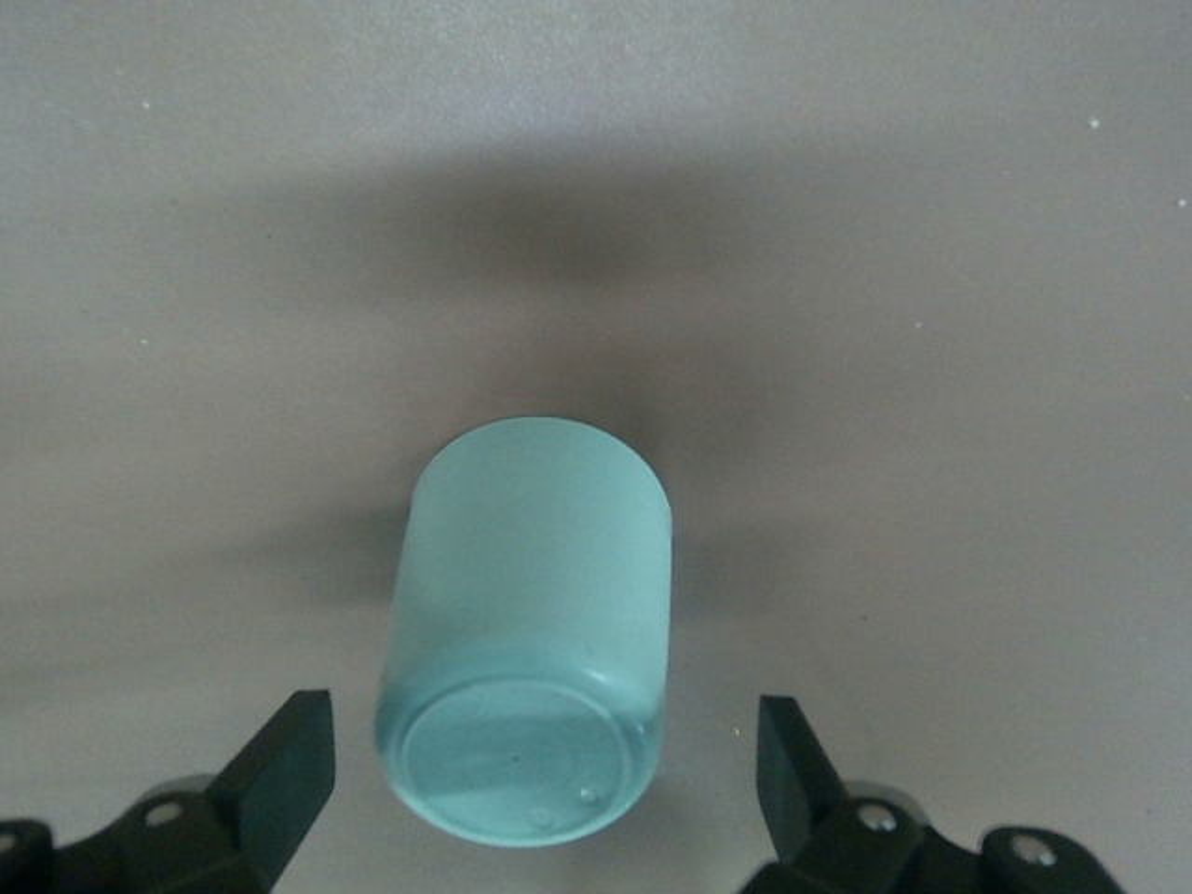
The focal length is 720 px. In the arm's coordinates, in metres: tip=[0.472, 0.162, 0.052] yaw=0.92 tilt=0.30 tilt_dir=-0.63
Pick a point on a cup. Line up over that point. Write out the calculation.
Cup: at (529, 615)
Where the gripper would land: (553, 712)
Gap right in the picture: about -0.002 m
Gap up in the picture: about 0.040 m
Picture right, in the arm's axes = (cos(yaw), sin(yaw)) = (cos(0.92), sin(0.92)) = (0.606, 0.796)
Picture up, in the arm's axes = (-sin(yaw), cos(yaw)) = (-0.796, 0.606)
Move = gap right * picture right + gap up * picture up = -0.002 * (0.606, 0.796) + 0.040 * (-0.796, 0.606) = (-0.033, 0.023) m
Goal = tip + move = (0.472, 0.162) + (-0.033, 0.023) = (0.439, 0.185) m
Length of the move = sqrt((-0.033)^2 + 0.023^2) = 0.040 m
Lined up before moving (within 0.02 m)? 0.040 >= 0.02, so no
